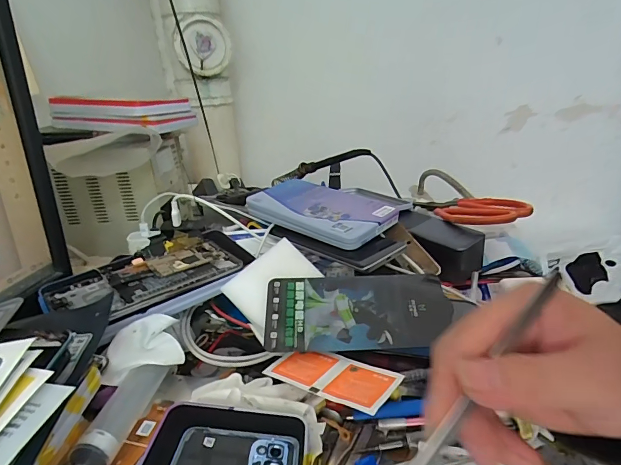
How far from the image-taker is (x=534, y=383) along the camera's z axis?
0.536ft

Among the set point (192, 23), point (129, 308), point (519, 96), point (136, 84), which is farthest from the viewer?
point (136, 84)

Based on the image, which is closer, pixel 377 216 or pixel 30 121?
pixel 30 121

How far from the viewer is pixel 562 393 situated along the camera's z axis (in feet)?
0.532

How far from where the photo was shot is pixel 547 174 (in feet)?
2.909

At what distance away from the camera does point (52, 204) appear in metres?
0.368

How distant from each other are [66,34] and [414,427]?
2.899ft

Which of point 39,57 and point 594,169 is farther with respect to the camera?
point 594,169

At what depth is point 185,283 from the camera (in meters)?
0.354

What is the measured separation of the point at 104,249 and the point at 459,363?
1.792 ft

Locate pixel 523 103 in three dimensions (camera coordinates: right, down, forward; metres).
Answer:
(0.457, -0.277, 0.826)

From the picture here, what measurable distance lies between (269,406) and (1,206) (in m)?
0.276

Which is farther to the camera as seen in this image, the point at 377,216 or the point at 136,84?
the point at 136,84

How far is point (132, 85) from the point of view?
881mm

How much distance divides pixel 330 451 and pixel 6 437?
18.9 centimetres

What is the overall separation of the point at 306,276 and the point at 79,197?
0.376 m

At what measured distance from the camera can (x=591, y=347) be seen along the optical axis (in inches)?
6.93

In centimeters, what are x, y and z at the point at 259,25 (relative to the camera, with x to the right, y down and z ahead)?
(-8.3, -33.8, 62.9)

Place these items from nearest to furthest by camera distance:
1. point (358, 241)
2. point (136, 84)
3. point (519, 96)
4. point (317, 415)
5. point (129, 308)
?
point (317, 415) → point (129, 308) → point (358, 241) → point (519, 96) → point (136, 84)

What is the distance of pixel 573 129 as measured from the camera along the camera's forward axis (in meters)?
0.857

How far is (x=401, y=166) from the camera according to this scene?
965 millimetres

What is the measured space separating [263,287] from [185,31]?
1.838 ft

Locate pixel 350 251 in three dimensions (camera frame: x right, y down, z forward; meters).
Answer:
(0.043, 0.020, 0.419)
